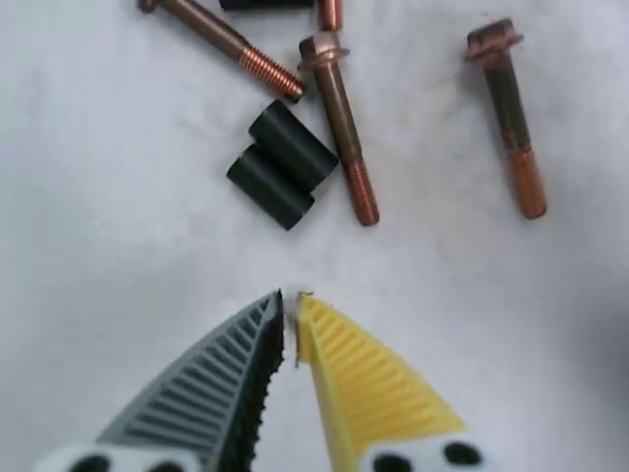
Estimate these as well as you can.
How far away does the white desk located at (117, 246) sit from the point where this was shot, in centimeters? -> 21 centimeters.
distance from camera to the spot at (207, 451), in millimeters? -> 74 millimeters.
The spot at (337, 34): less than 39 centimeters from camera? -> Yes.
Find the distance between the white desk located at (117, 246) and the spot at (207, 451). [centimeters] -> 16 centimeters.
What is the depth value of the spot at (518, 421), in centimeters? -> 21 centimeters.
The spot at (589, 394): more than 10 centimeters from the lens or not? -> Yes.
